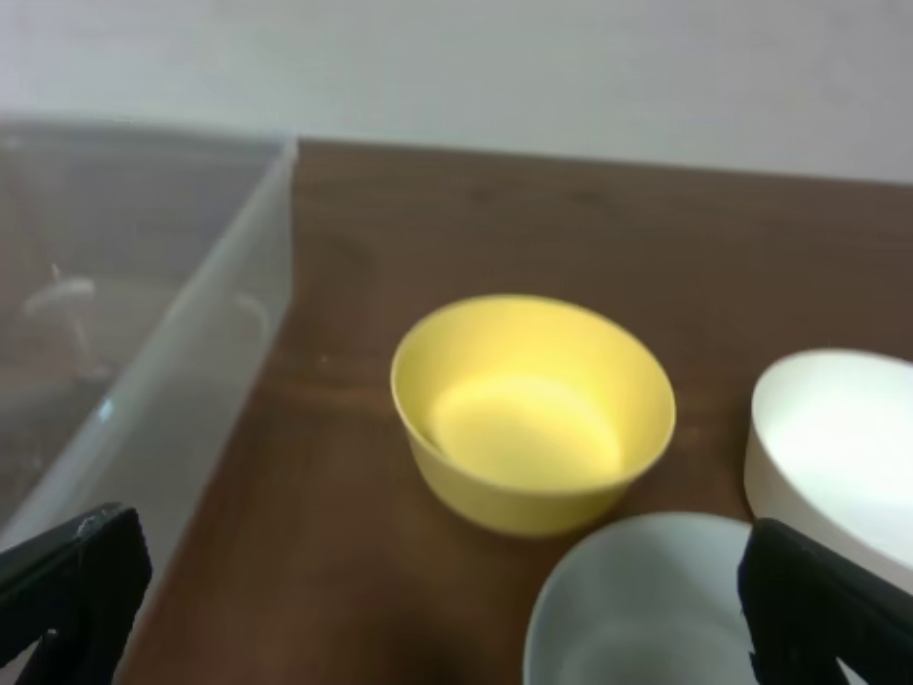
Query: left or right: gripper position relative to the white bowl at pixel [898, 466] in the image?
[A] right
[B] left
Result: B
Query: Is the yellow bowl at pixel [531, 389] to the left of the tool center point of the end effector?
[A] No
[B] Yes
Result: A
